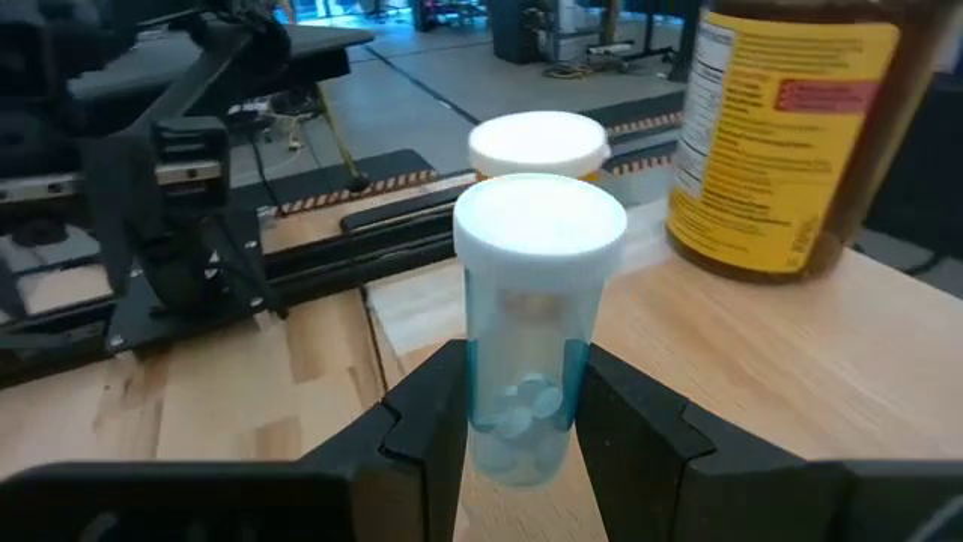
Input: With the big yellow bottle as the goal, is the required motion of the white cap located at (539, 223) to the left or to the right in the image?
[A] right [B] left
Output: A
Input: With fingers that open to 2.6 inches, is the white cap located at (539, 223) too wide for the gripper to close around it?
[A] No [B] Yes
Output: A
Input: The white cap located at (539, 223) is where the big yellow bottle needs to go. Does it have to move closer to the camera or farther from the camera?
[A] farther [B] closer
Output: B
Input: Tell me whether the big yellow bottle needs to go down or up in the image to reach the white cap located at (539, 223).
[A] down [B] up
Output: A
